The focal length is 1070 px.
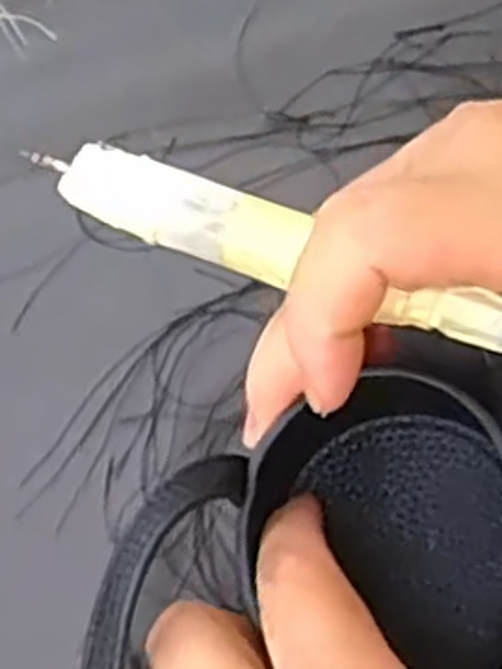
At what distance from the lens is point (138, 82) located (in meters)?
0.329

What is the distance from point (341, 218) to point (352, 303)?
1.7 cm

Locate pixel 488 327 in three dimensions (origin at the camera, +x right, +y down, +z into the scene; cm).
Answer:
(5.0, -0.1, 22.1)

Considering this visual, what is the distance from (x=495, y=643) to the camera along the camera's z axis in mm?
258

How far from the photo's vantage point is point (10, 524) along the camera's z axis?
11.64 inches

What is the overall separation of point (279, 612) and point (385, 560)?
2.05 inches

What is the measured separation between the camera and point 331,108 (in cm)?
32.4

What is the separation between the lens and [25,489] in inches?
11.76

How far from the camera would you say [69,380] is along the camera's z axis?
30.8 centimetres

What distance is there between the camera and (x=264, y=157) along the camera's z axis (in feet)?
1.057

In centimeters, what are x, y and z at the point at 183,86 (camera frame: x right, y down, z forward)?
(-2.1, -7.6, 32.9)

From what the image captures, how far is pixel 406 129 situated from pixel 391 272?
123 mm

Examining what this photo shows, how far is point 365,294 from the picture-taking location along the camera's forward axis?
21.1 cm

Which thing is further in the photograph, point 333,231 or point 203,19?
point 203,19

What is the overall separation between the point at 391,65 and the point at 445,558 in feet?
0.492

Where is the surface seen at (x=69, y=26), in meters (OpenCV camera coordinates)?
(-0.057, -0.097, 0.339)

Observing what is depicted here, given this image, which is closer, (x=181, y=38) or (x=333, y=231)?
(x=333, y=231)

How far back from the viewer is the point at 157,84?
0.329m

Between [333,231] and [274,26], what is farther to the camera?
[274,26]

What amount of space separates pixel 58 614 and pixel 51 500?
30 millimetres

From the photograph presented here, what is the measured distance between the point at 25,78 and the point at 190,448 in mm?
125
